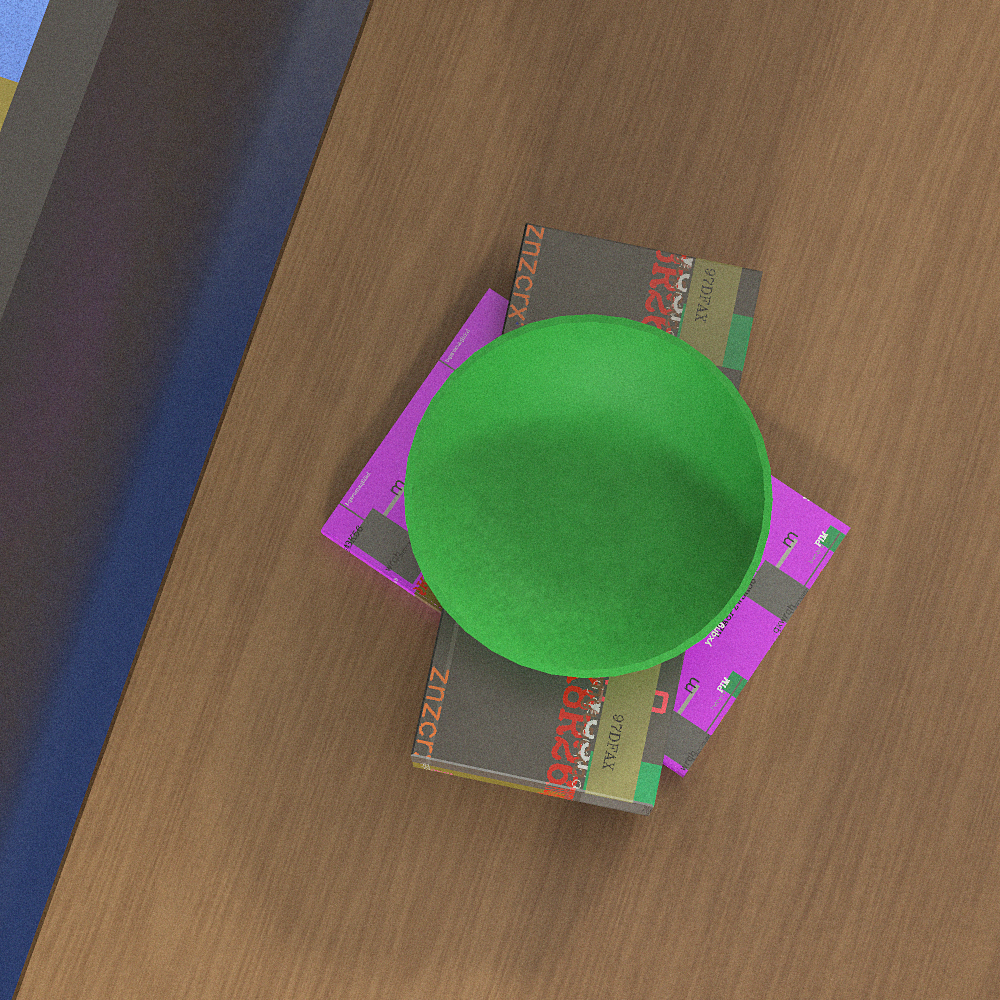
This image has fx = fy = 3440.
What's the 3D distance the bowl located at (588, 496) to point (854, 348) in m? Return JSON.
=> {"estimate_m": 0.15}
How far into the scene is point (601, 729), counting from the camera in m? Return JSON.
=> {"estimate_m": 1.31}
Length of the straight line joining point (601, 729) and point (607, 394) in m? Return JSON.
=> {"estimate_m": 0.13}
